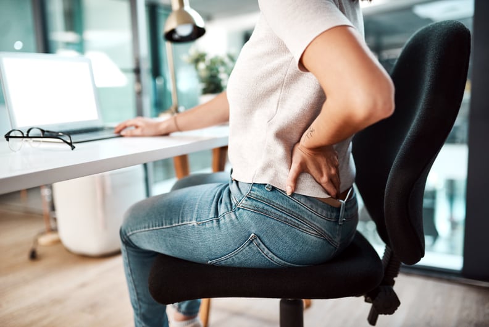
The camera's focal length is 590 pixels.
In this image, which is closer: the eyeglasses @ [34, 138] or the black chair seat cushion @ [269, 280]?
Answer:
black chair seat cushion
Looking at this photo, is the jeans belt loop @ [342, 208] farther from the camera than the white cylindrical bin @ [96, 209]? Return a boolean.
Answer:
False
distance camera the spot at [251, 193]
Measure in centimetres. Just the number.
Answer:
103.4
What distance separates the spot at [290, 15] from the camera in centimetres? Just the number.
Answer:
91.5
